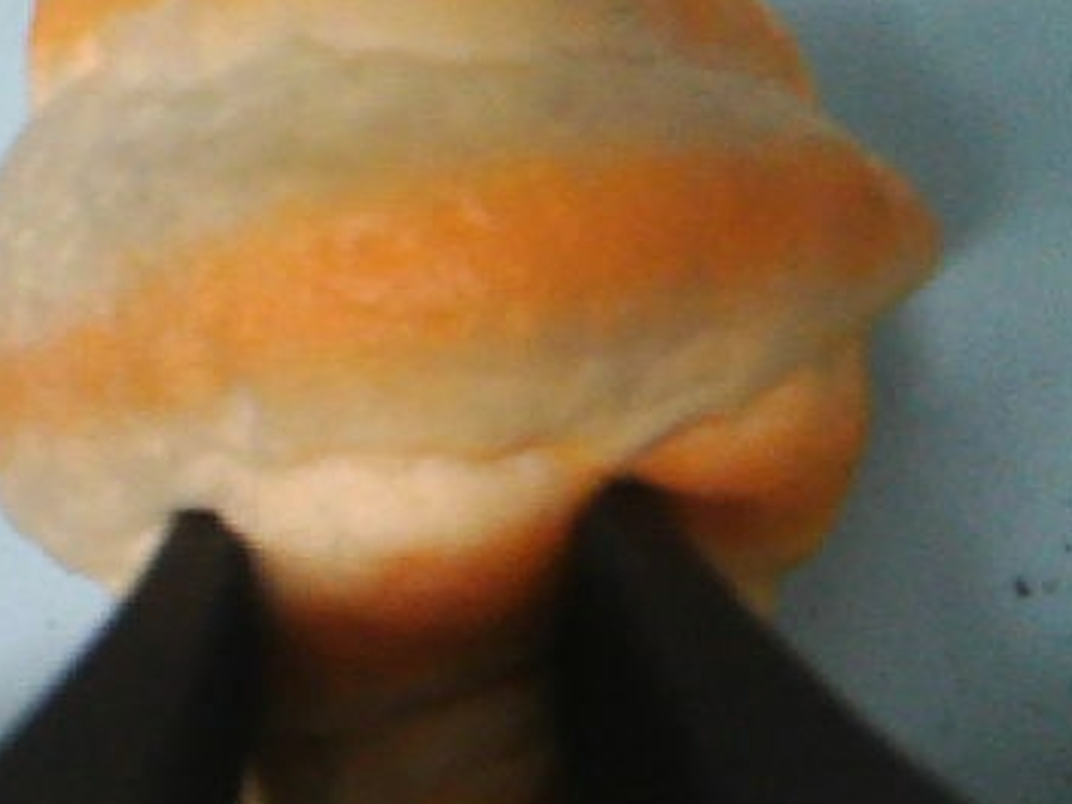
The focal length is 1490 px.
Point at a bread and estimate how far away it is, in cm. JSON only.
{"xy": [430, 202], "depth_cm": 10.2}
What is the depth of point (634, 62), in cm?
11.3
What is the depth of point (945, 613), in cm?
13.8
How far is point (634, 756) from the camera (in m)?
0.09
